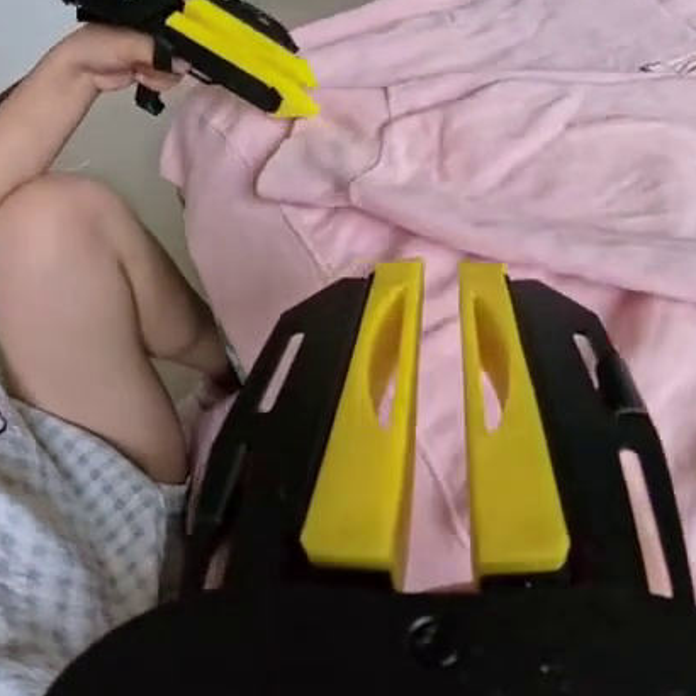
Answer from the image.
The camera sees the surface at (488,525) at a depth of 0.06 m.
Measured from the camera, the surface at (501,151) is 0.30 m away.
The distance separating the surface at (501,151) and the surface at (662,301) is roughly 0.15 m.
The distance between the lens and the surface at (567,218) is 0.26 m.
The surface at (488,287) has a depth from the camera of 0.11 m.
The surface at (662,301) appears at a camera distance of 0.22 m.
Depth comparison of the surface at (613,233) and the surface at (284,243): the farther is the surface at (284,243).
